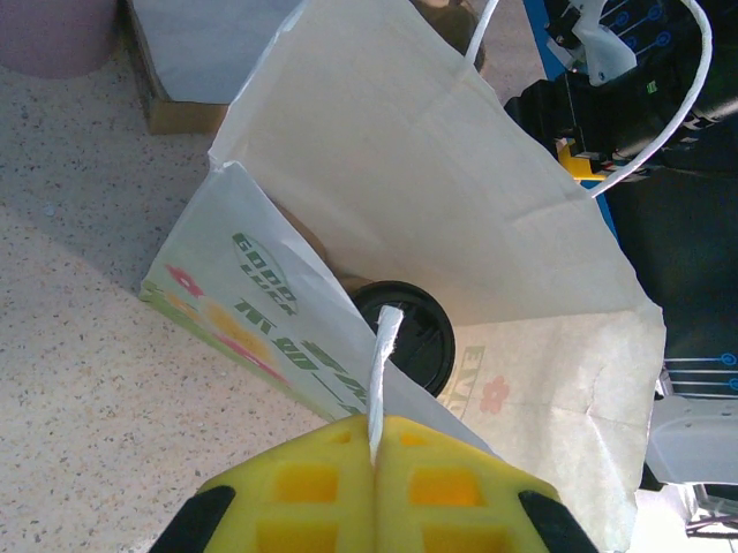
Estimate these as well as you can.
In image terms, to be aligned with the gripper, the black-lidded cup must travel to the left.
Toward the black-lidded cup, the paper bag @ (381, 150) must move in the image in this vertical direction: down.
